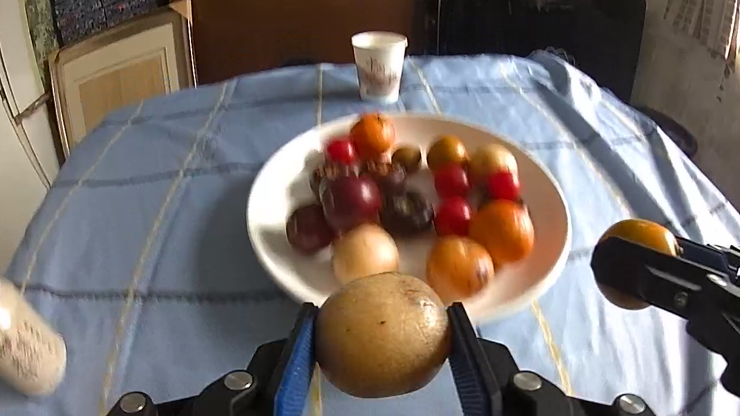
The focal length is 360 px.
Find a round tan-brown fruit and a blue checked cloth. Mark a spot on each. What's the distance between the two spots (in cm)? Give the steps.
Round tan-brown fruit: at (384, 336), depth: about 10.1 cm
Blue checked cloth: at (181, 201), depth: about 32.5 cm
Gap in the image plane: about 20.9 cm
Depth gap = 32.5 - 10.1 = 22.4 cm
Distance = sqrt(gap in the image plane^2 + depth gap^2) = sqrt(20.9^2 + 22.4^2) = 30.6 cm
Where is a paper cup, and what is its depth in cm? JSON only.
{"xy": [379, 73], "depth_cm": 44.1}
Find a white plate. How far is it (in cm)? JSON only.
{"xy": [555, 213], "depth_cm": 27.1}
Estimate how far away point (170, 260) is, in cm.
26.9
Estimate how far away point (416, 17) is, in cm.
113.3
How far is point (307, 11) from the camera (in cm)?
106.6
